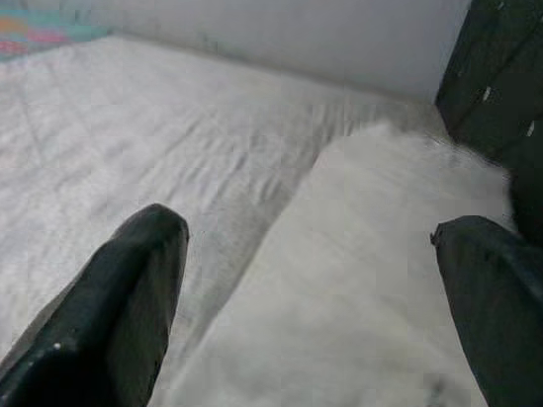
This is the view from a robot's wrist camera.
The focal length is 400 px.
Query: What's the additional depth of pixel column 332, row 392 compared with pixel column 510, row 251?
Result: 23.3cm.
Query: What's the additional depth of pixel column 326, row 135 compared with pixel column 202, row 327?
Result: 54.3cm.
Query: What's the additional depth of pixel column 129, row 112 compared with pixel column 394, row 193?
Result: 46.9cm.
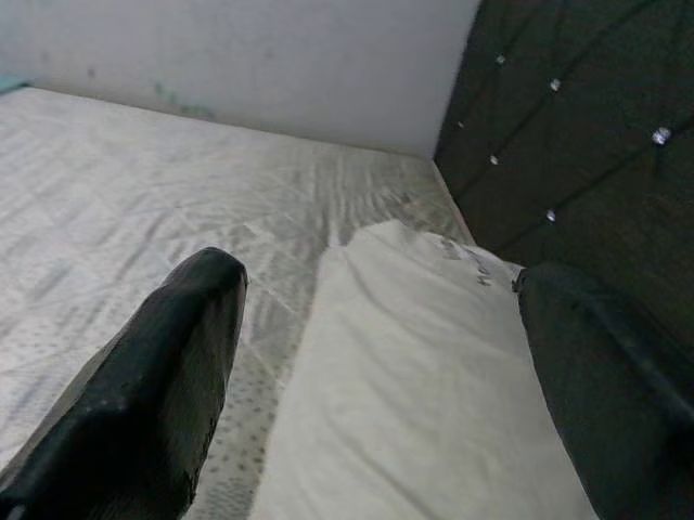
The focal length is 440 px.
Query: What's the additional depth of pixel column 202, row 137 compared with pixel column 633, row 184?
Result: 65.6cm.
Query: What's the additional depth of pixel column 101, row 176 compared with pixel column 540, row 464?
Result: 56.9cm.
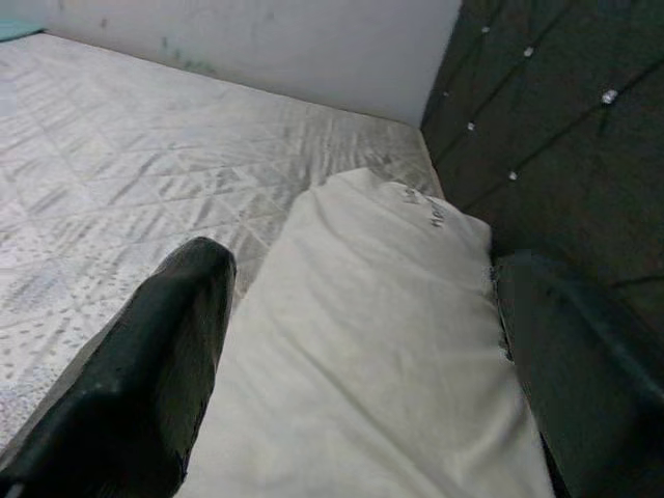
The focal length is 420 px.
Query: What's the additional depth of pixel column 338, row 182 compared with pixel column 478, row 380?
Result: 29.9cm.
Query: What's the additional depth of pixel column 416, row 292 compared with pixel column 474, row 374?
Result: 5.9cm.
